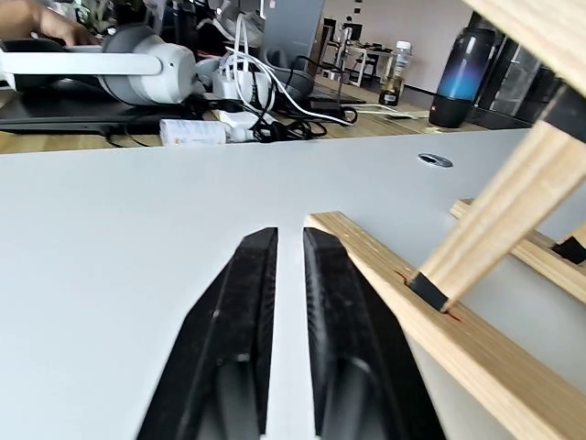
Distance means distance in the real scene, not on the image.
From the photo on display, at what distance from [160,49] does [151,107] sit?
88mm

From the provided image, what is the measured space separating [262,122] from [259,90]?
99mm

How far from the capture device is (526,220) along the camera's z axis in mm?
125

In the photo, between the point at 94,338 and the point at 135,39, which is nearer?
the point at 94,338

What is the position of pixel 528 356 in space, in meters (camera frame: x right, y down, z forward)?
(0.134, 0.072, 0.156)

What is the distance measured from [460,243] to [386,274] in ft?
0.177

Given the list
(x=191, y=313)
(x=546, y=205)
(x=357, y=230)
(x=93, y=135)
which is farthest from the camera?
(x=93, y=135)

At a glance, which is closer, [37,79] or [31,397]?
[31,397]

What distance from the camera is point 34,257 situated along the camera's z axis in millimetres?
202

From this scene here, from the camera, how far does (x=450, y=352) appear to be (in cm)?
15.6

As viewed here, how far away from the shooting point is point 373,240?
9.08 inches

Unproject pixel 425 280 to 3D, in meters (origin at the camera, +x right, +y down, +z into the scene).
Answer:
(0.084, 0.032, 0.174)

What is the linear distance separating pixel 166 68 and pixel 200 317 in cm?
46.7

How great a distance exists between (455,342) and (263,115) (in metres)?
0.435

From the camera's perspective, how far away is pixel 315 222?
0.803ft

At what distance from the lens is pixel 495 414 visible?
0.460ft

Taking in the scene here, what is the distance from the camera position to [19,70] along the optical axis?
1.233 ft

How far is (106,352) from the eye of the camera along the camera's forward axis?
0.512ft

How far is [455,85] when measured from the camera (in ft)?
2.275

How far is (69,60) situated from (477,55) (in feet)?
2.662

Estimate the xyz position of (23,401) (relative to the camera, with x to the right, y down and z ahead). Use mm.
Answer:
(-130, 83, 131)

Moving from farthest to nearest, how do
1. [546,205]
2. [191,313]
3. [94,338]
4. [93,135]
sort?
1. [93,135]
2. [94,338]
3. [546,205]
4. [191,313]

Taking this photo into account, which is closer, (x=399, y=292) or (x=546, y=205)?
(x=546, y=205)
